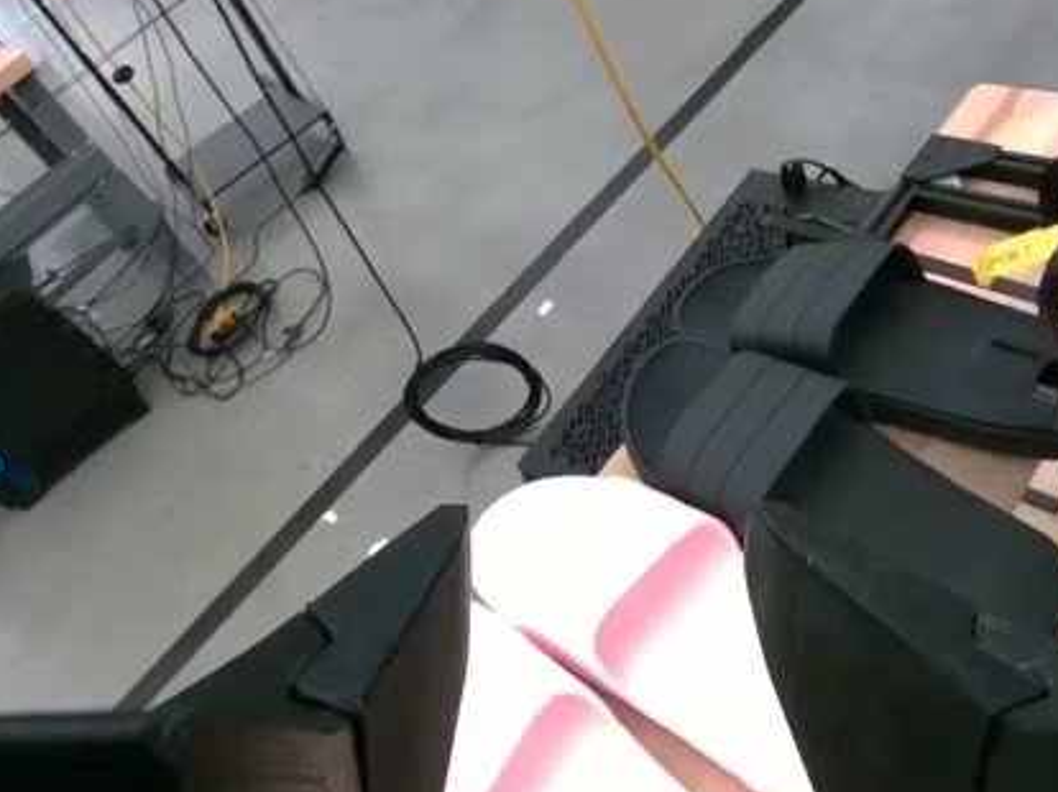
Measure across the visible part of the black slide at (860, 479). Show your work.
Physical size ≈ 21.4 cm
Opposite edges: (626, 405), (1049, 540)
Size in pixels = √((1049 - 626)² + (540 - 405)²) = 444 px
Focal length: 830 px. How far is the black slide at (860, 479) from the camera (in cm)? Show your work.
Depth = focal length × physical size / size in pixels = 830 × 21.4 / 444 = 40.0 cm
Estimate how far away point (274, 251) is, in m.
2.648
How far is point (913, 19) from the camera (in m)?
2.294
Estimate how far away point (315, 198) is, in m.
2.768
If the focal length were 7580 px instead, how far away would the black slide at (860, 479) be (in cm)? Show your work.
Depth = focal length × physical size / size in pixels = 7580 × 21.4 / 444 = 365.3 cm
